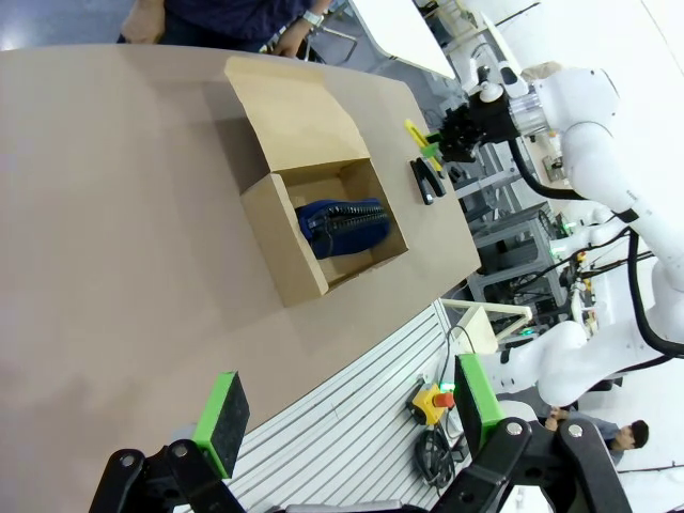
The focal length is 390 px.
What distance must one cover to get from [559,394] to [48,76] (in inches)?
44.35

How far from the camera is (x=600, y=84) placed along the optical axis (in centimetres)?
44.7

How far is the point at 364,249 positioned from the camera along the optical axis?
692 mm

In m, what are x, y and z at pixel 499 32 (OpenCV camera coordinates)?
(1.577, -2.310, 3.205)

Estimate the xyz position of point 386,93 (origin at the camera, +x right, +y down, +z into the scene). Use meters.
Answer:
(0.117, -0.455, 0.977)

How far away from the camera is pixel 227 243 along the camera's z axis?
0.526 metres

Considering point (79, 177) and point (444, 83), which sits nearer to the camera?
point (79, 177)

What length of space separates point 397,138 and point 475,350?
2.516 feet

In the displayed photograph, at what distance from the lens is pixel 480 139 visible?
22.89 inches

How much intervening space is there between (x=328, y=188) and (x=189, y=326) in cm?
36.8

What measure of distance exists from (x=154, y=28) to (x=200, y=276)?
1.670ft

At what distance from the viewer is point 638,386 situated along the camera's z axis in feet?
8.007

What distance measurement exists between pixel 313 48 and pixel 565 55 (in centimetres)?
248.7

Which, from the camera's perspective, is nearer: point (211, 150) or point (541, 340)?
point (211, 150)

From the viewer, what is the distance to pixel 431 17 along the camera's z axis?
3.587 m

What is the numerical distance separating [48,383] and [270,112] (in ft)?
1.525

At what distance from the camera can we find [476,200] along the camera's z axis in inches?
111.30

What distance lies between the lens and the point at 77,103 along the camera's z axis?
39.9 centimetres

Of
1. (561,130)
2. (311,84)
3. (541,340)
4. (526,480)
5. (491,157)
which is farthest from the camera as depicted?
(491,157)

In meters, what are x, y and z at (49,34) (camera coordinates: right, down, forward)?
(-1.191, -0.923, 1.040)

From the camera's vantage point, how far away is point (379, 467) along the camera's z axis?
786mm

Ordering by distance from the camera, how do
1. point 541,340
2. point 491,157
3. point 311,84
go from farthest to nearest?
point 491,157, point 541,340, point 311,84
